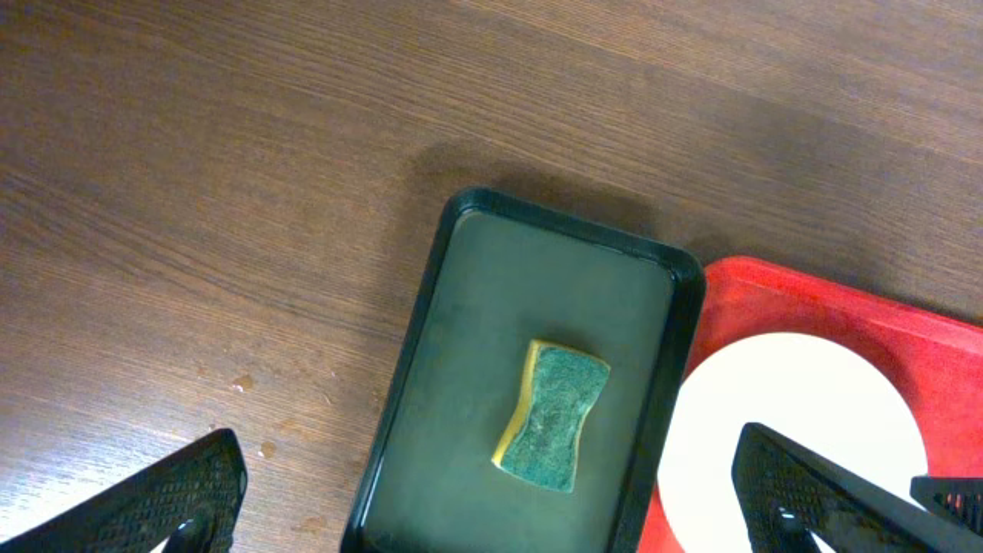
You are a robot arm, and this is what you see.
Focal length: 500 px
From the camera's perspective, if the gripper moves sideways to knock the sponge aside, is the gripper side closest to the sponge its right or left?
A: right B: left
A
If someone blew on the red tray at <765, 298> from the side facing away from the middle of the photo, which way would it drift in the image, left or right?
A: right B: left
B
Should a centred tool travel away from or towards the right side of the frame to grab the red tray at <765, 298>?
A: towards B: away from
A
